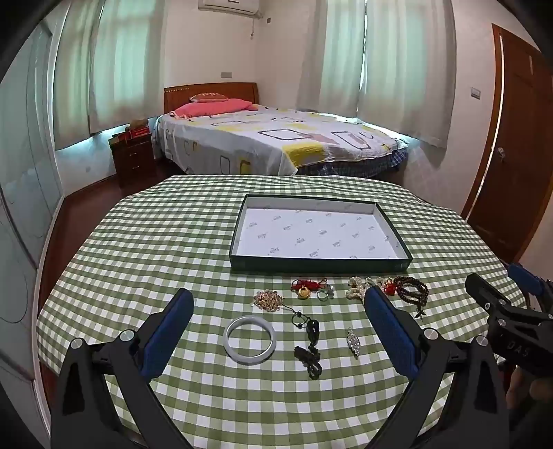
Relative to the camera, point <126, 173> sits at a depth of 1.69 m.
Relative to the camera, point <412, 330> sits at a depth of 0.07 m.
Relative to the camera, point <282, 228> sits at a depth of 0.45 m.
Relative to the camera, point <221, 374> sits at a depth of 0.20 m.
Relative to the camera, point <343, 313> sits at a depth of 0.29 m.
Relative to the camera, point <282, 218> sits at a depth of 0.48 m.
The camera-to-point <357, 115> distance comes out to 1.73 m.
